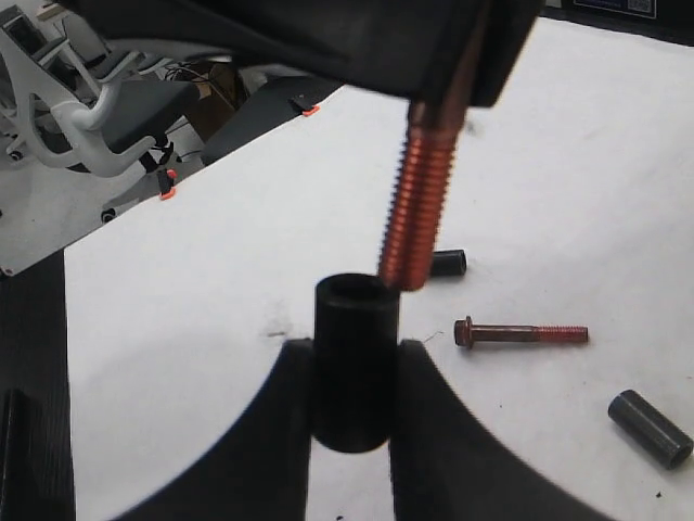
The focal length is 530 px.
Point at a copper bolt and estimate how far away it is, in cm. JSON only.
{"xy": [468, 333], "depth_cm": 31.6}
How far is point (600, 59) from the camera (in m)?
0.51
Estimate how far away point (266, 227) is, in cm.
48.9
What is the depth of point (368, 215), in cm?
45.1
